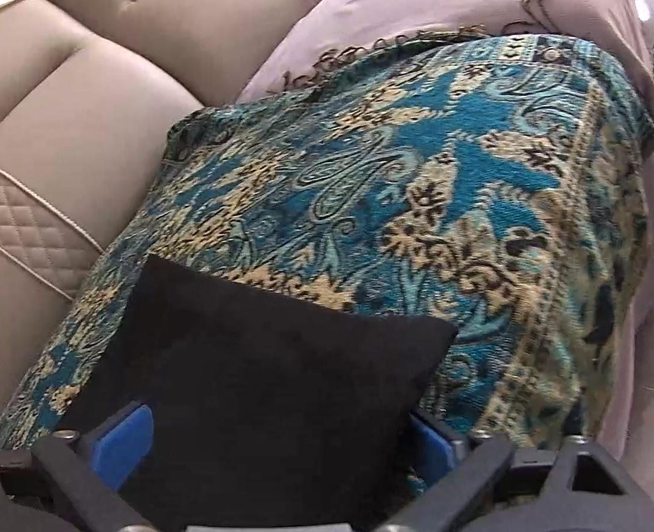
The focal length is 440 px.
Is the point at (648, 291) nearer to the camera than the point at (72, 266), or the other way round?
Options: the point at (648, 291) | the point at (72, 266)
the point at (648, 291)
Need the farther of the point at (11, 149) and the throw @ (452, 190) from the camera.
Options: the throw @ (452, 190) | the point at (11, 149)
the point at (11, 149)
Distance from the throw @ (452, 190) to the point at (86, 13)?
Options: 68.3 cm | 135.9 cm | 34.3 cm
68.3 cm
camera-to-point at (520, 16) minus camera-to-point at (59, 492)?
Options: 26.7 cm | 8.9 cm | 15.4 cm
26.7 cm
Please report the distance between the lens and the point at (644, 181).
Options: 34.0 cm | 20.8 cm
20.8 cm
